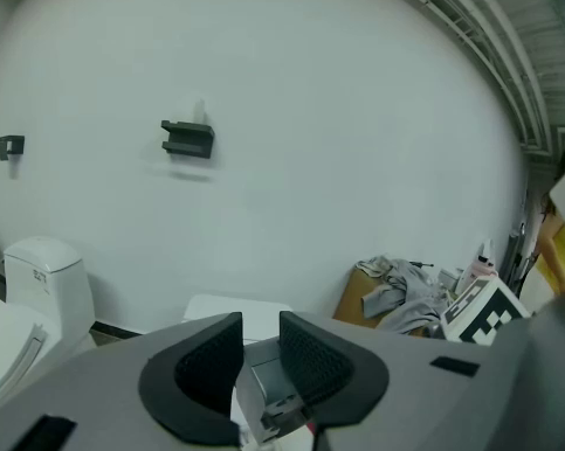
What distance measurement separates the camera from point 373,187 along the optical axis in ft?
2.503

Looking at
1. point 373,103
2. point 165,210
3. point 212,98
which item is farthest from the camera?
point 373,103

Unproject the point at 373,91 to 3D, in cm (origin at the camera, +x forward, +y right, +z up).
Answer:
(65.2, 42.4, 60.1)

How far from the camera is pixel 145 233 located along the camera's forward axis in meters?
0.595

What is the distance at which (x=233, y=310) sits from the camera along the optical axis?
589 millimetres

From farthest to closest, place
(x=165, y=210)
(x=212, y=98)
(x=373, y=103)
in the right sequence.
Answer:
(x=373, y=103)
(x=165, y=210)
(x=212, y=98)

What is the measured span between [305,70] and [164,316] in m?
1.278

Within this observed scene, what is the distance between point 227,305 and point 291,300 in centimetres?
34.2

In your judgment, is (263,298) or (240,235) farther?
(263,298)

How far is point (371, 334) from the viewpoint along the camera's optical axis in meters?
0.073

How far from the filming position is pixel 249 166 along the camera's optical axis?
2.055 feet

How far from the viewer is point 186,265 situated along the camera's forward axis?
0.667 metres

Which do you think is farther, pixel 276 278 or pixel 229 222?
pixel 276 278

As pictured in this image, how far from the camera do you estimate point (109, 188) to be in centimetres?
51.3

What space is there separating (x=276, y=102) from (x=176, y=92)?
1.244 feet

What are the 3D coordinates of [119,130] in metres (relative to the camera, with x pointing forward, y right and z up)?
(0.470, -0.618, 0.378)

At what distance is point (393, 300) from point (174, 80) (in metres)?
1.140

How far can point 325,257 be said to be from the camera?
31.45 inches

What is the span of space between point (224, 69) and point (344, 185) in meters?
0.662

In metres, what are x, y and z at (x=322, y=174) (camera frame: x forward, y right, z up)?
(0.694, 0.161, 0.204)

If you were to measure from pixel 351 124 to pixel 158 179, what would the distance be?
0.803 meters

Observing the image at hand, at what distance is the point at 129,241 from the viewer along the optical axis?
0.585 meters

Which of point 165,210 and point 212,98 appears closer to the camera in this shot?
point 212,98
